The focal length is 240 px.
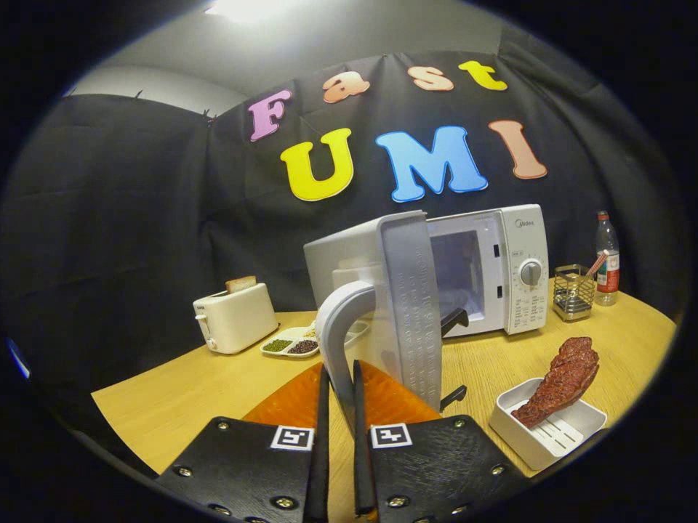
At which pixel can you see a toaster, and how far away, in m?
(234,318), 0.510 m

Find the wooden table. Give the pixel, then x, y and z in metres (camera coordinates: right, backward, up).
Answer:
[174,399], at (-0.345, -0.296, -0.312)

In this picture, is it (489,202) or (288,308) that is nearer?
(489,202)

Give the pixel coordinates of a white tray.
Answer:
[549,428]

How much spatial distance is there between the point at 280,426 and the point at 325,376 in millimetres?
51

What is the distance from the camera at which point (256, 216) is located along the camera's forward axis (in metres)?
0.918

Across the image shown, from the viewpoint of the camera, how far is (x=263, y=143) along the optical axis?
2.979 ft

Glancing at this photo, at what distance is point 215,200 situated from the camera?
3.158 feet

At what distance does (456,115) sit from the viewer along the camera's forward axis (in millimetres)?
663

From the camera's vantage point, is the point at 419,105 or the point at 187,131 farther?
the point at 187,131

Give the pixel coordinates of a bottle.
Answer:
(611, 263)

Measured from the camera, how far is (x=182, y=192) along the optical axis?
839 mm

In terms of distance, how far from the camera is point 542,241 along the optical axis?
26.7 centimetres

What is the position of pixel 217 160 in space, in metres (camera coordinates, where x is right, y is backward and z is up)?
(-0.639, -0.948, 0.579)

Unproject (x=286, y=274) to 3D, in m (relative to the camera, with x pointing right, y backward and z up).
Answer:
(-0.242, -0.895, -0.058)

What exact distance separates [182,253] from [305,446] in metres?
1.036

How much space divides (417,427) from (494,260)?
0.333 meters

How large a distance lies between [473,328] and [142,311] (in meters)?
1.019

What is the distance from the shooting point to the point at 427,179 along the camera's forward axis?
0.722m

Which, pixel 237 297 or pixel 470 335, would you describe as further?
pixel 237 297

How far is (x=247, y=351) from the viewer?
0.530 meters

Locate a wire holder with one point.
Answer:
[574,292]

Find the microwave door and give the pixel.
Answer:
(403, 305)
